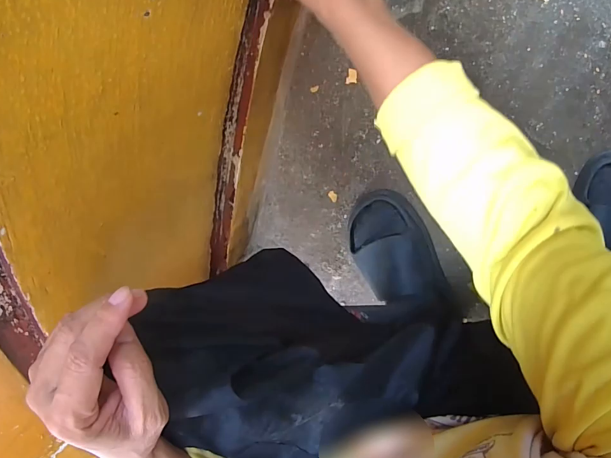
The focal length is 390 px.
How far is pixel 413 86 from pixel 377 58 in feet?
0.133

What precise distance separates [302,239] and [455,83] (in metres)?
0.401

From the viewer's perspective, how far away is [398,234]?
49.3cm

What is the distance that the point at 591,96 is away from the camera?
0.323 metres

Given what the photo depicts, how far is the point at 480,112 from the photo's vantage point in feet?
0.800

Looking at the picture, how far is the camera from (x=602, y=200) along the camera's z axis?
0.341m

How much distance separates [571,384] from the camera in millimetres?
152

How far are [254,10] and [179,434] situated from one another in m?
0.390

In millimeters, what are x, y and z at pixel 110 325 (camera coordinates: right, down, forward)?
(-94, 49, 170)

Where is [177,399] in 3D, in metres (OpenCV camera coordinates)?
(-0.088, 0.118, 0.242)

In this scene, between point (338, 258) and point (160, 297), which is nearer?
point (160, 297)

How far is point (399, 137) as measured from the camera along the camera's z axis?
286 millimetres

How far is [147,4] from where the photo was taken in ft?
0.716

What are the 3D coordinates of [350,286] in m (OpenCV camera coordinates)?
(0.071, 0.093, 0.625)

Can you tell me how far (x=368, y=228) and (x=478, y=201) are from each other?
26.8 centimetres

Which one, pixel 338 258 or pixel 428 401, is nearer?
pixel 428 401

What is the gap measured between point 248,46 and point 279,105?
0.121 metres

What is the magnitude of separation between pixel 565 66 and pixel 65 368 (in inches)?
19.11

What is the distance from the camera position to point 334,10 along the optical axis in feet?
0.897

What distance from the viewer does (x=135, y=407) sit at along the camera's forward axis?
183mm
